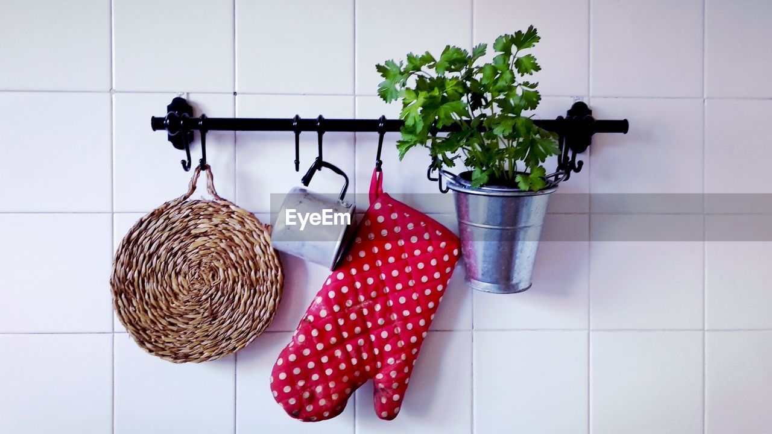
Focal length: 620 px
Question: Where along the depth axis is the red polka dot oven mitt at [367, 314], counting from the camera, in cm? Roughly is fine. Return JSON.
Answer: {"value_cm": 76}

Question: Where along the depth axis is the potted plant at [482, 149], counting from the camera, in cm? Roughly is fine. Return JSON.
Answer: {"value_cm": 69}

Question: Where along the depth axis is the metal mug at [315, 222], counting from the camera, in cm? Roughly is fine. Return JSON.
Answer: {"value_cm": 72}

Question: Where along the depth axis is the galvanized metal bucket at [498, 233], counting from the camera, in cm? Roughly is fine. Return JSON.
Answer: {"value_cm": 70}

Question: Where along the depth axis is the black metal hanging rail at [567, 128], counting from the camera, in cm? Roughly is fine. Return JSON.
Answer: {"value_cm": 77}

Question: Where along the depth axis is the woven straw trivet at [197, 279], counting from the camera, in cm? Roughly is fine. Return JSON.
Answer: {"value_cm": 77}

